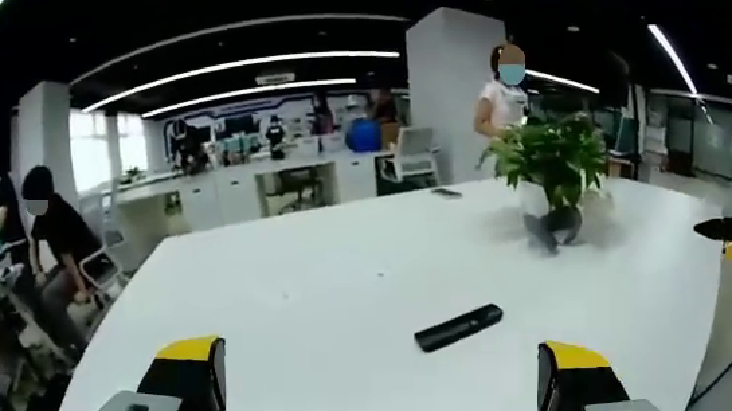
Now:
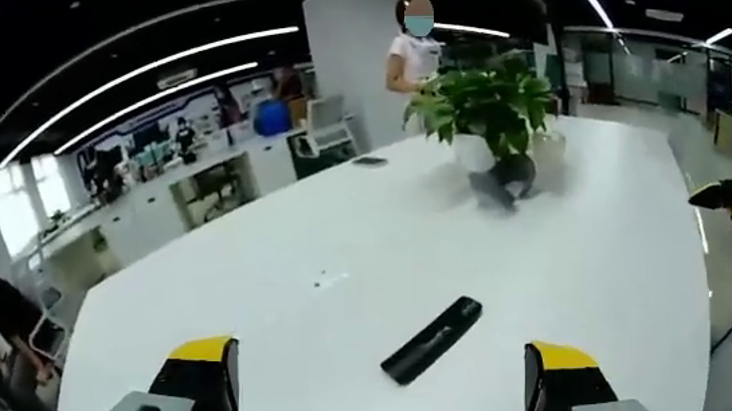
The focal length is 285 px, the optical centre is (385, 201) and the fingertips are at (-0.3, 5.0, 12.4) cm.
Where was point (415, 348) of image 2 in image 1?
[444, 329]
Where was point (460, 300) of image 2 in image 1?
[487, 305]
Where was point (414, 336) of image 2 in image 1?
[445, 321]
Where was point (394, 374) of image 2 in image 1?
[423, 343]
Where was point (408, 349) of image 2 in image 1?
[438, 329]
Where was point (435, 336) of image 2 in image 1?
[463, 324]
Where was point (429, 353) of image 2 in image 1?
[454, 335]
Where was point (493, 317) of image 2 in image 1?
[513, 325]
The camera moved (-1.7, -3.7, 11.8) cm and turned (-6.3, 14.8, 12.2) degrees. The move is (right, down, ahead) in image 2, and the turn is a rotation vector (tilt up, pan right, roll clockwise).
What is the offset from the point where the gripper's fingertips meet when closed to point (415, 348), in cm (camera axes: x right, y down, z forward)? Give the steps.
Match in image 1: (444, 329)
Lens distortion: noticeable, but triangulation still works here
Corrected for the turn = (444, 329) rotated by (6.3, -14.8, -12.2) degrees = (390, 283)
Disparity in y = 283 − 348 = -65 px
Pixels from centre = 283 − 201 = 82 px
Depth = (focal length × move down − pixels from centre × move ahead) / disparity = (285 × (-3.7) − 82 × 11.8) / (-65) = (-1054.5 − 967.6) / (-65) = -2022.1 / (-65) = 31.1 cm
Right of the camera ≈ 3.7 cm
Down from the camera ≈ 17.8 cm
From the fingertips = (right, down, depth) − fingertips = (3.7, 17.8, 31.1) − (-0.3, 5.0, 12.4) = (4.0, 12.8, 18.7) cm
Between the fingers? no
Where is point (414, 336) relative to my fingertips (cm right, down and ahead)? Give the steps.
Match in image 1: (445, 321)
Lens distortion: small
Corrected for the turn = (445, 321) rotated by (6.3, -14.8, -12.2) degrees = (389, 276)
Disparity in y = 276 − 336 = -60 px
Pixels from centre = 276 − 201 = 75 px
Depth = (focal length × move down − pixels from centre × move ahead) / disparity = (285 × (-3.7) − 75 × 11.8) / (-60) = (-1054.5 − 885) / (-60) = -1939.5 / (-60) = 32.3 cm
Right of the camera ≈ 3.6 cm
Down from the camera ≈ 16.7 cm
From the fingertips = (right, down, depth) − fingertips = (3.6, 16.7, 32.3) − (-0.3, 5.0, 12.4) = (3.9, 11.7, 19.9) cm
Between the fingers? no
